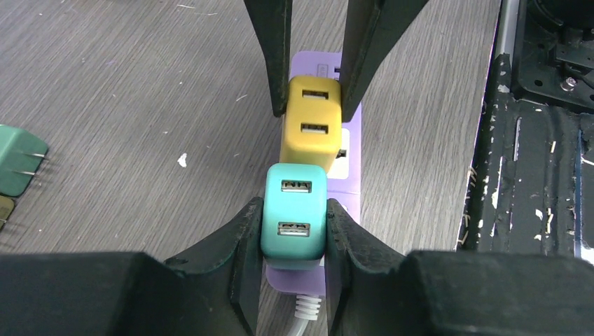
<question>If a depth map placed the teal USB plug located at <293, 216> at the distance where the purple power strip really is, would the mapped distance for the teal USB plug located at <293, 216> be too low or too high?</question>
<answer>Too high.</answer>
<question>Assuming the teal USB plug located at <293, 216> and the purple power strip were identical in real size, which would cover fewer pixels, the purple power strip or the teal USB plug located at <293, 216>?</question>
<answer>The purple power strip.</answer>
